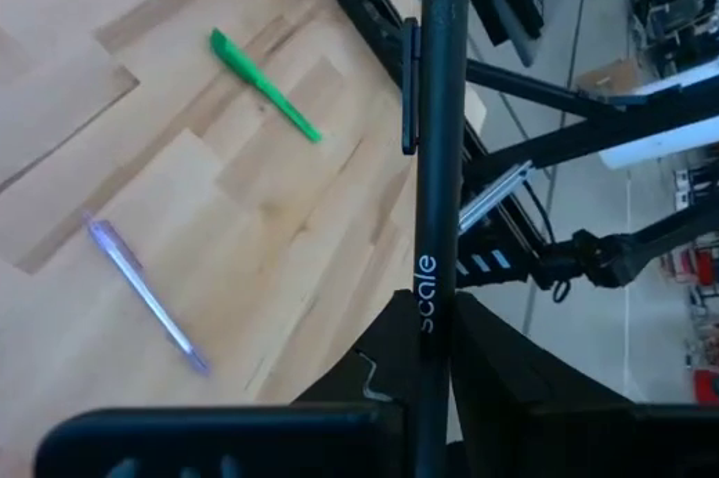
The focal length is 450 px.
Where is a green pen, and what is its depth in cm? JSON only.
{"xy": [230, 54], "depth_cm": 39.6}
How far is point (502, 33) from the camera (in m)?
0.817
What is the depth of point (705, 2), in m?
4.527
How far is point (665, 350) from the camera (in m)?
4.501
